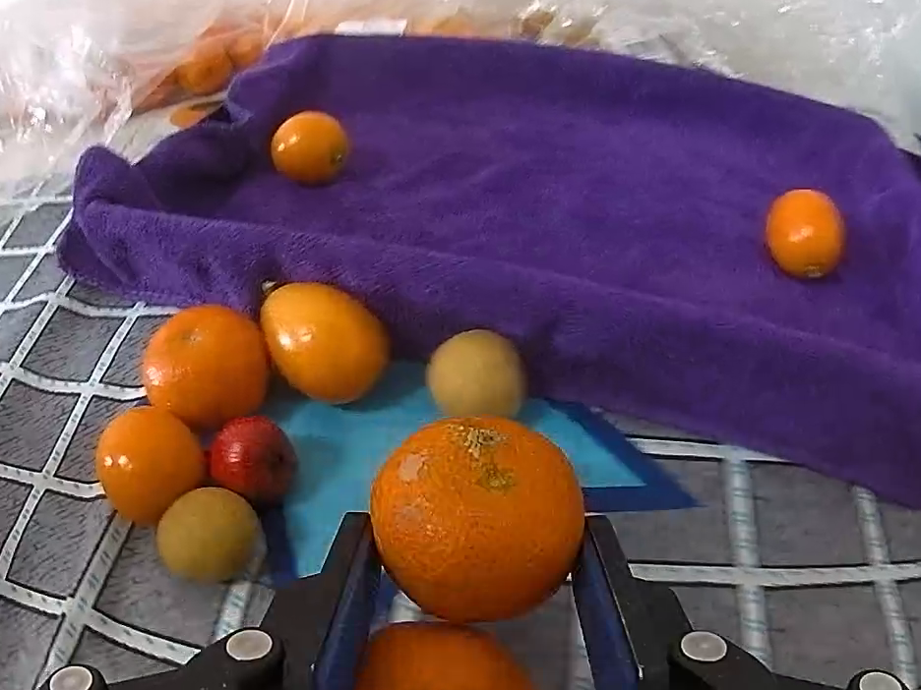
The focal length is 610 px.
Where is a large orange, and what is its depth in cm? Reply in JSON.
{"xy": [477, 515], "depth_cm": 10.0}
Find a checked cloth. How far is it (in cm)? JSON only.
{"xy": [808, 652], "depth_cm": 12.2}
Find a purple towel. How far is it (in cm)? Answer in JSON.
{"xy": [563, 199], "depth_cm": 24.2}
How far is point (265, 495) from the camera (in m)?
0.147
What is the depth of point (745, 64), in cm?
30.6
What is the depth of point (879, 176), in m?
0.235
